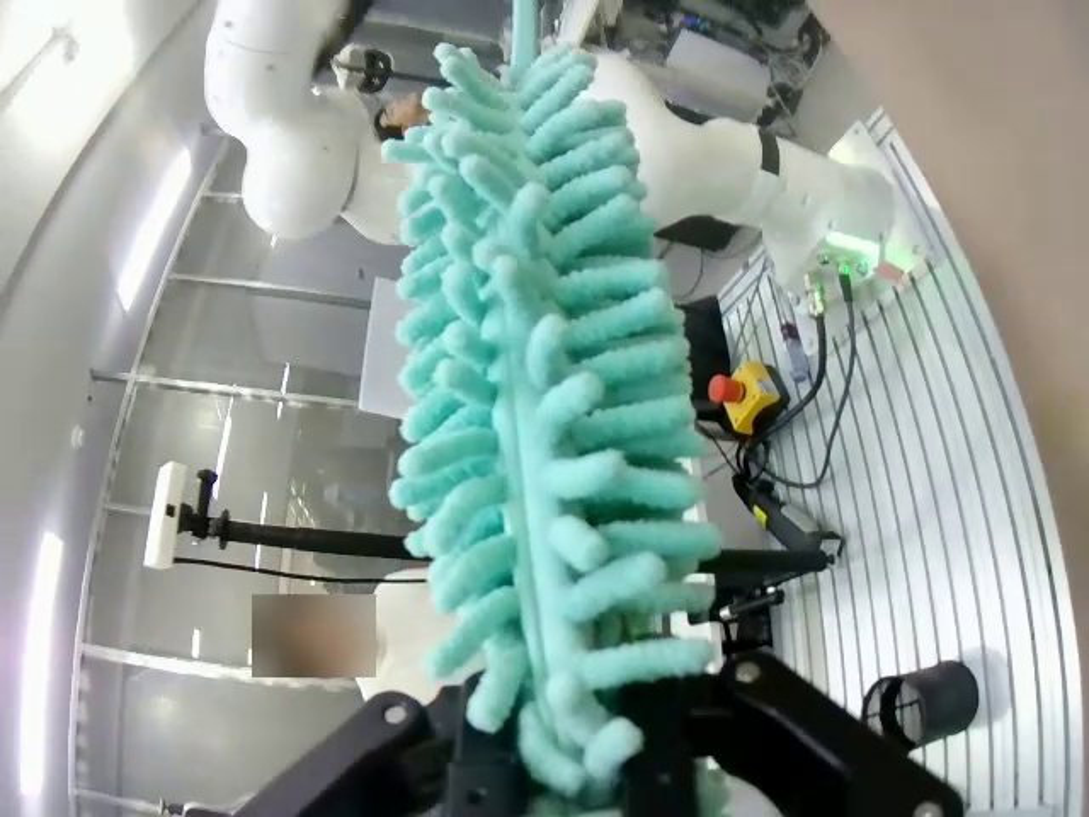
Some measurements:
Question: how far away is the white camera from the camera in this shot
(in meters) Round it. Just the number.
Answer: 0.36

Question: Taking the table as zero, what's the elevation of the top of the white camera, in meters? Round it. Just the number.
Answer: 0.71

